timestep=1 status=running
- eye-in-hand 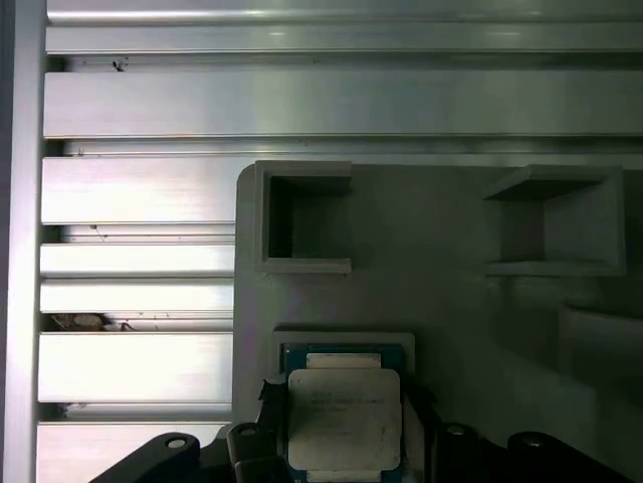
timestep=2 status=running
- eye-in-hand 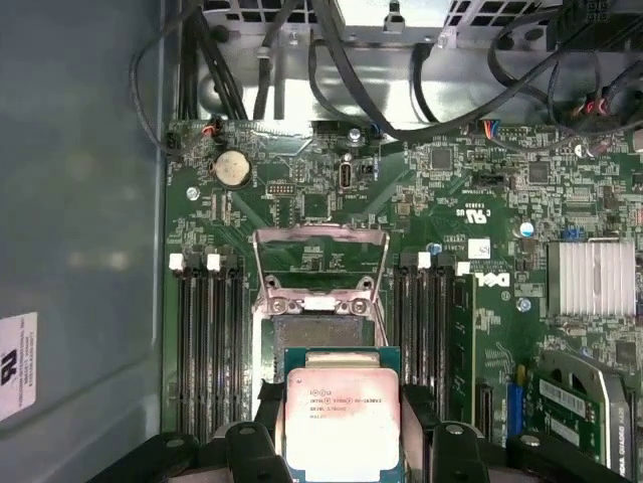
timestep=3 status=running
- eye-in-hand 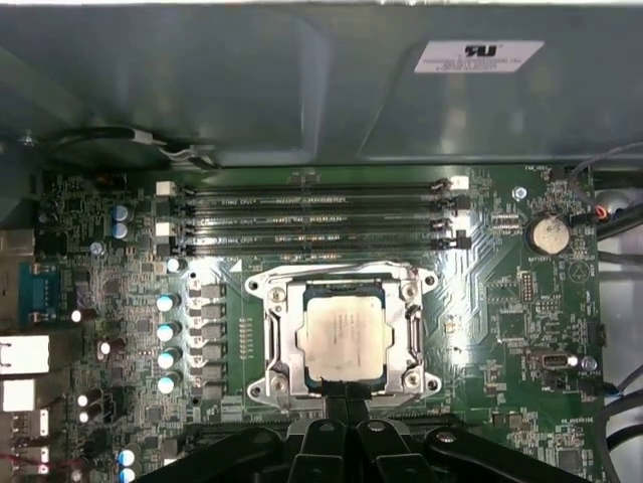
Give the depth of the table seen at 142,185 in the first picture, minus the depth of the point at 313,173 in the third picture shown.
-3.8 centimetres
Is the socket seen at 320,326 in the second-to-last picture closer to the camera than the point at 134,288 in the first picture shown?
No
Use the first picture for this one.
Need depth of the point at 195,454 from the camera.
About 10.2 centimetres
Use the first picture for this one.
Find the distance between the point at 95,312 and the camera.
About 18.0 centimetres
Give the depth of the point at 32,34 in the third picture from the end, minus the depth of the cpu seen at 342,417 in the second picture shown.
3.4 centimetres
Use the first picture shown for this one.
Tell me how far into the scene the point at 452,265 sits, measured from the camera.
About 17.2 centimetres
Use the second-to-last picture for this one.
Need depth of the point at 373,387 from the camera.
About 15.1 centimetres
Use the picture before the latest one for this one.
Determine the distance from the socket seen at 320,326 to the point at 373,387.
About 8.2 centimetres
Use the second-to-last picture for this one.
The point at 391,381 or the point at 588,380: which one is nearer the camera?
The point at 391,381
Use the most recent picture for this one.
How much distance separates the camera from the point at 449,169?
About 21.8 centimetres
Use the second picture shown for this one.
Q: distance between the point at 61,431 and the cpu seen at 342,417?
About 10.3 centimetres
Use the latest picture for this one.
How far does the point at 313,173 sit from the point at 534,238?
About 12.6 centimetres
